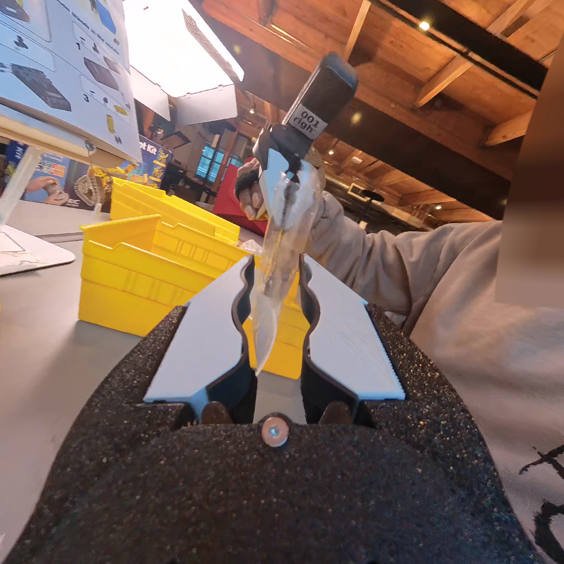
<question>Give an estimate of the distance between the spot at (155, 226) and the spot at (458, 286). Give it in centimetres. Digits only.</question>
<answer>48.6</answer>
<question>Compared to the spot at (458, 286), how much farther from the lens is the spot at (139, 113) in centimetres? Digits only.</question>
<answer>27.6</answer>
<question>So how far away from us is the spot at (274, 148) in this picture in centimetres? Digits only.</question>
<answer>26.0</answer>
